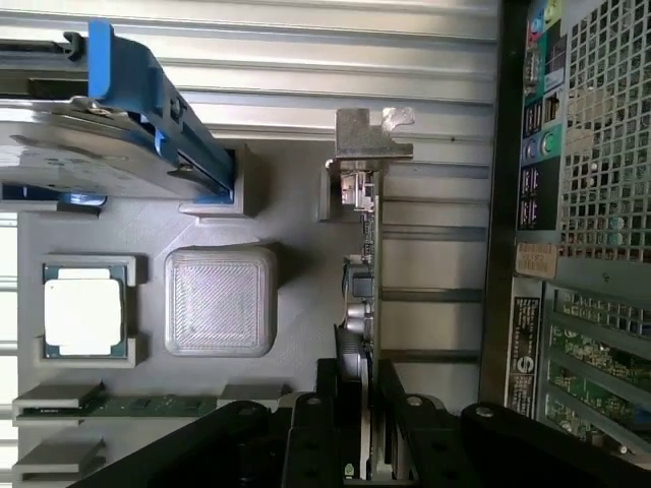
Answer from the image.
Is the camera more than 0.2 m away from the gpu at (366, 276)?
No.

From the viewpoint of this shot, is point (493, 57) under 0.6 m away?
Yes.

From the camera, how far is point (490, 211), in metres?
~0.236 m.

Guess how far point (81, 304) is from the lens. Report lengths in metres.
~0.222 m.

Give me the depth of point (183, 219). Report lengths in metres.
~0.239 m.

